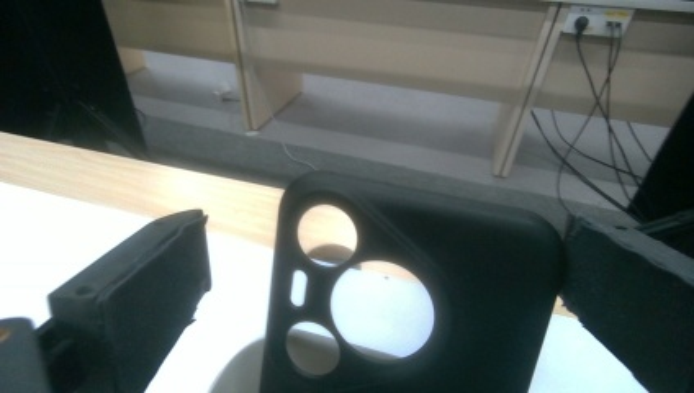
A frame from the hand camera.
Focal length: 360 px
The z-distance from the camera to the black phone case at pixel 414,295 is twenty-five centimetres.
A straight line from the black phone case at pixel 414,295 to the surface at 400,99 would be two hundred three centimetres long.
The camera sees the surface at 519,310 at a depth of nine centimetres.
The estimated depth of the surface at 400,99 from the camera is two hundred fifteen centimetres.
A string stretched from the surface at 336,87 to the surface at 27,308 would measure two hundred fourteen centimetres.
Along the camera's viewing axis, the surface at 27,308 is twenty-four centimetres out.
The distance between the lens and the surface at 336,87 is two hundred twenty-three centimetres.
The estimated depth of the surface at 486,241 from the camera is nine centimetres.
